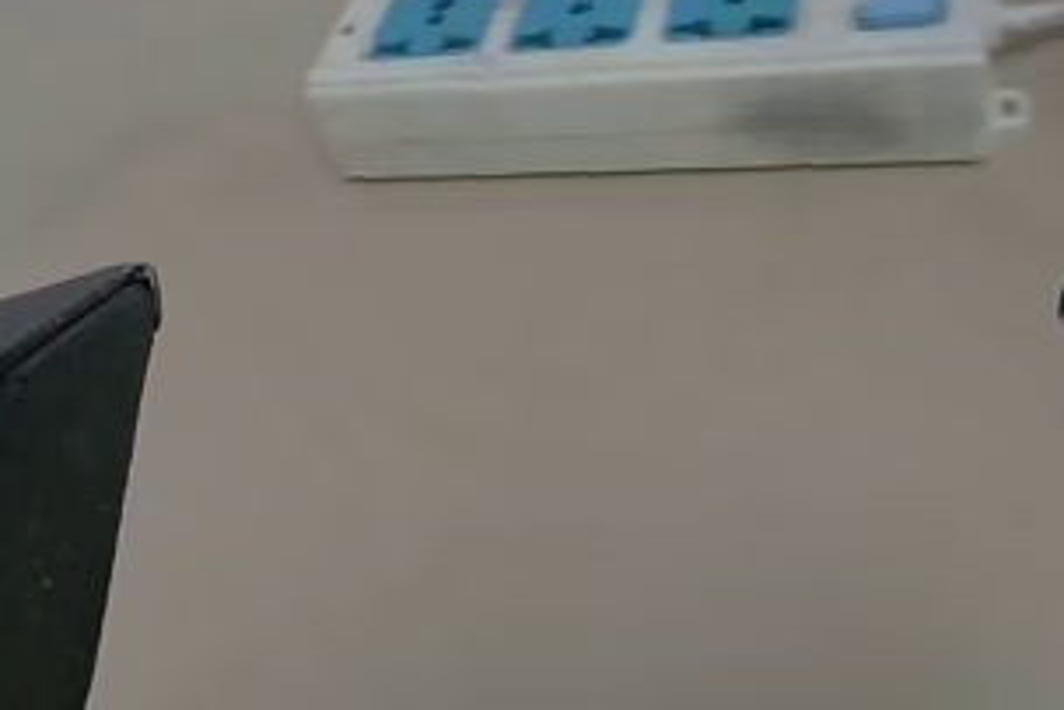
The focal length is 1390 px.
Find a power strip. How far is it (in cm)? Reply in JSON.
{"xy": [838, 50], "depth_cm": 31.3}
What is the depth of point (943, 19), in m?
0.309
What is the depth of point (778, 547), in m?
0.260
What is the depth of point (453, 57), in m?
0.353
